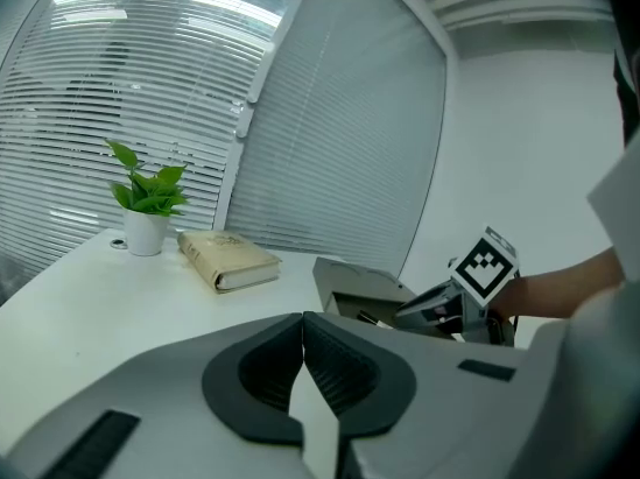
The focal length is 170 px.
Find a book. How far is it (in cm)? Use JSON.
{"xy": [230, 263], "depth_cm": 29.6}
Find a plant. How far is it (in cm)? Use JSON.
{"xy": [153, 198], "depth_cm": 25.6}
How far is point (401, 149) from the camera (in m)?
0.75
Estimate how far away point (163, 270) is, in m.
0.28
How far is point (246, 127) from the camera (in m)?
0.42
